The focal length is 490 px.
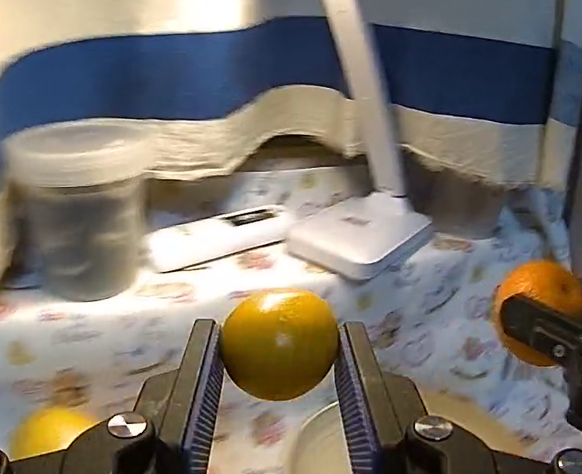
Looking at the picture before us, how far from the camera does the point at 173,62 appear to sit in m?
0.315

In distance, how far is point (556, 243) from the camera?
1.511ft

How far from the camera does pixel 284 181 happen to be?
1.485 feet

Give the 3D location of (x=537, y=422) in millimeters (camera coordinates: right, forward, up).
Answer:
(260, 440, -198)

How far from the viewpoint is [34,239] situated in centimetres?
29.3

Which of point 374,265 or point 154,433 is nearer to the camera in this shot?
point 154,433

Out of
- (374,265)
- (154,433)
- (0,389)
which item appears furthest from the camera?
(374,265)

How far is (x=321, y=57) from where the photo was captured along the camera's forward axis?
15.94 inches

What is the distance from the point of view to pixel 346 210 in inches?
17.12

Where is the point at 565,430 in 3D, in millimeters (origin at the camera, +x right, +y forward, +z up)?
(278, 408, -199)

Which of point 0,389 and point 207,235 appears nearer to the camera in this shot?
point 0,389

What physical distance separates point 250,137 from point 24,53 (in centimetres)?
19.3

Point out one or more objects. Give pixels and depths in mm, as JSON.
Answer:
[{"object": "big yellow apple", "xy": [47, 432], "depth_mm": 261}, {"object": "orange", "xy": [532, 288], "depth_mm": 192}, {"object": "yellow fruit", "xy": [279, 344], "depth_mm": 107}, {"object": "white plate", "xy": [315, 464], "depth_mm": 357}, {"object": "lamp", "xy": [376, 122], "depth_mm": 372}]

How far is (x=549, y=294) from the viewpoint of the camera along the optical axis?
18.8cm

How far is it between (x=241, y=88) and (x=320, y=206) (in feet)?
0.520

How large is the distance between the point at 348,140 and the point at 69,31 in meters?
0.242

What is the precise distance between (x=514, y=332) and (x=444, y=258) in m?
0.241

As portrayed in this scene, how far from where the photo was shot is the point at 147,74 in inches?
12.56
